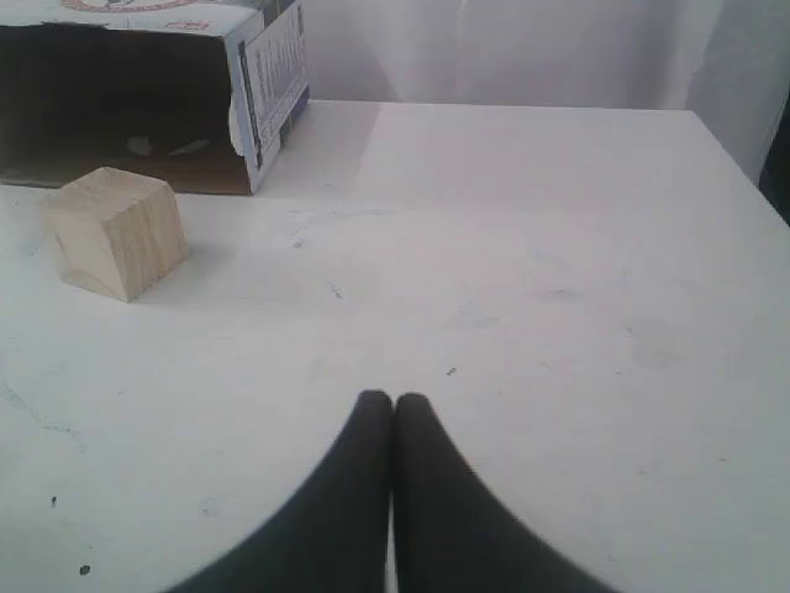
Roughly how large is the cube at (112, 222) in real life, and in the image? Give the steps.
Real size ≈ 9.6 cm
Edges: (96, 169), (136, 297)
Apparent size = sqrt((136 - 96)^2 + (297 - 169)^2) = 134 px
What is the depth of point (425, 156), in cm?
58.5
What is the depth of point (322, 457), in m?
0.297
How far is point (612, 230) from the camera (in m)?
0.468
